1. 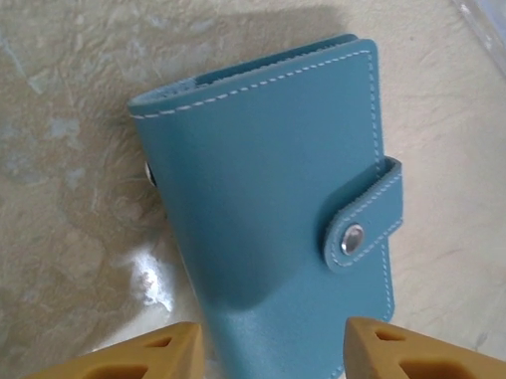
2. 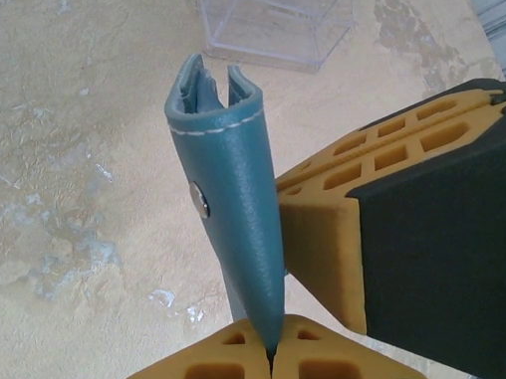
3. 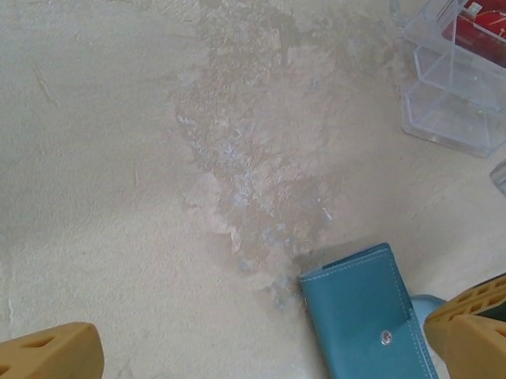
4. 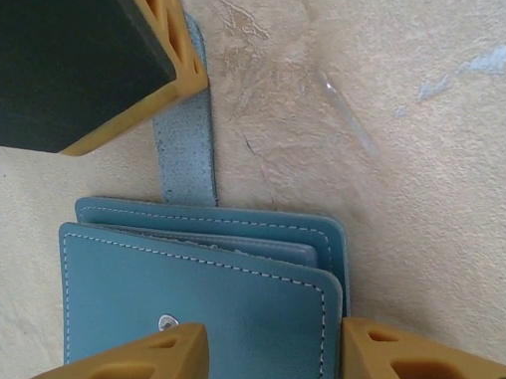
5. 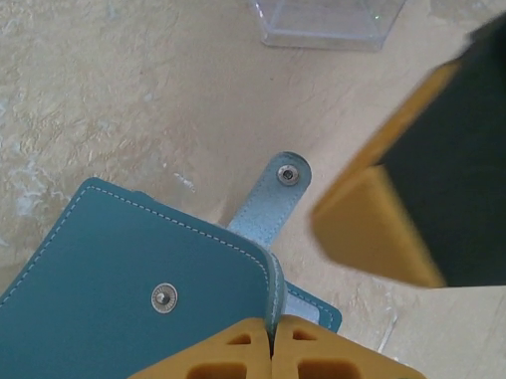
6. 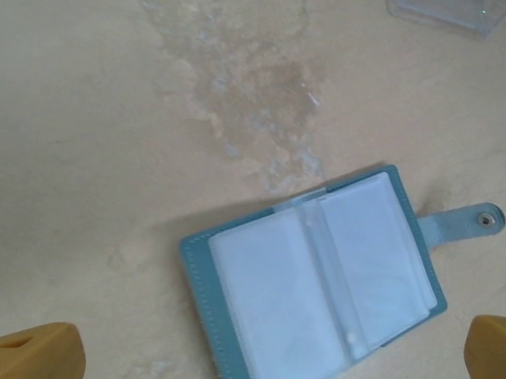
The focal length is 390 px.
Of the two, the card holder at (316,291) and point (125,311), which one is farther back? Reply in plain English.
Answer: My answer is the card holder at (316,291).
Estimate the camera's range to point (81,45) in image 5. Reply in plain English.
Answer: Depth: 18.9cm.
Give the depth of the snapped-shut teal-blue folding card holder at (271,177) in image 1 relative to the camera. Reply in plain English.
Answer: Maybe 9.4cm.
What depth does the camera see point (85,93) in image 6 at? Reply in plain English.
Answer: The camera is 19.8cm from point (85,93) in image 6.
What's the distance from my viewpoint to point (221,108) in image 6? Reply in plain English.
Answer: Somewhere near 22.5cm.
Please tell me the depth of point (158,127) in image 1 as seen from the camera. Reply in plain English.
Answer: It's 7.7cm away.
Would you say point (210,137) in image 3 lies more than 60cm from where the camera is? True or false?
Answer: False.
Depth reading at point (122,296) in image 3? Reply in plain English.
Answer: It's about 19.7cm away.
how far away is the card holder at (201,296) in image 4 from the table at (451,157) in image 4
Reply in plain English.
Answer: The distance is about 7.2cm.
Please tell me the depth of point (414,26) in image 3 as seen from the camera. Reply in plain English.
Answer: Maybe 34.1cm.
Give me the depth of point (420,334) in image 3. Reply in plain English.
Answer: About 24.9cm from the camera.
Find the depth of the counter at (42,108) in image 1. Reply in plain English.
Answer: I'd say 7.6cm.
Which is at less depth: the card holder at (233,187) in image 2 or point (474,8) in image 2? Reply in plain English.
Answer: I'd say the card holder at (233,187) in image 2.
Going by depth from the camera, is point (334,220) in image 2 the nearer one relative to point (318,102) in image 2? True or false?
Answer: True.
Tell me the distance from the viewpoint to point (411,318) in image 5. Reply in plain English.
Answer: It's roughly 21.0cm from the lens.
